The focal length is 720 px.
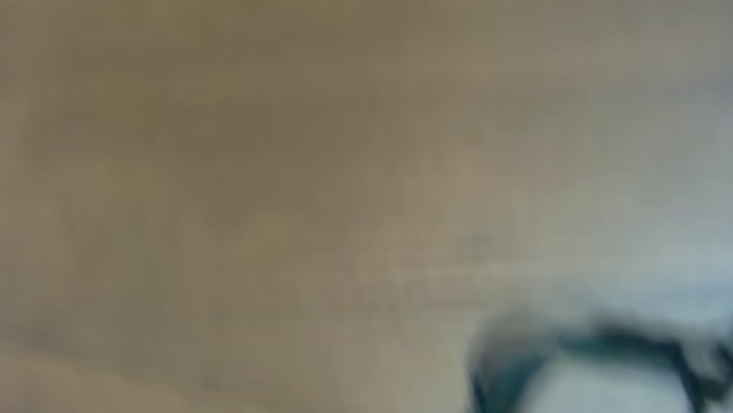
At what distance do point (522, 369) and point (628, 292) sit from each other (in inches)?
2.60

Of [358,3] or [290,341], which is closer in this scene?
[290,341]

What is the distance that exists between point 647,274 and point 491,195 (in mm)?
93

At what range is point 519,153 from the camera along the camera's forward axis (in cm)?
40.5

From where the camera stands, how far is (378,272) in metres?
0.427

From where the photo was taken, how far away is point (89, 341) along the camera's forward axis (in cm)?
52.4

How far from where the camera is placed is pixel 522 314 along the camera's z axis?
38.1 centimetres

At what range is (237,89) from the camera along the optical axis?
0.520 metres

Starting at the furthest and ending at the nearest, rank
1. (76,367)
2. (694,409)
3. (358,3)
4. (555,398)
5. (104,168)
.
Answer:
1. (104,168)
2. (76,367)
3. (358,3)
4. (555,398)
5. (694,409)

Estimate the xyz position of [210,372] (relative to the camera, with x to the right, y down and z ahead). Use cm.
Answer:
(-10.2, 10.8, 46.6)

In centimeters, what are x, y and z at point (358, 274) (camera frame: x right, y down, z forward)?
(-0.5, 4.1, 43.3)

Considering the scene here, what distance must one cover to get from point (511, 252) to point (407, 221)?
0.066m

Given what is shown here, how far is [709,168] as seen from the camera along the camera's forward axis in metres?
0.356

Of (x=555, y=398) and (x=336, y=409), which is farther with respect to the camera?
(x=336, y=409)

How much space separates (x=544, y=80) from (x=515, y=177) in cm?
5.9

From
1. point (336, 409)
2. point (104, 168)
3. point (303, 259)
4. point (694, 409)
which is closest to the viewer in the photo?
point (694, 409)

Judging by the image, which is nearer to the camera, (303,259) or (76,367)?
(303,259)

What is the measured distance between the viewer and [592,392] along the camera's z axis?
13.95 inches

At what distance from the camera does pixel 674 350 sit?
343 mm

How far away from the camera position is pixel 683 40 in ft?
1.242

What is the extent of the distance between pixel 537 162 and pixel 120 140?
0.337m

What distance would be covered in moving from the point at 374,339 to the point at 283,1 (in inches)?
10.15

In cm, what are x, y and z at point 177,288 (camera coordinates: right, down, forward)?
(-13.2, 5.7, 49.8)
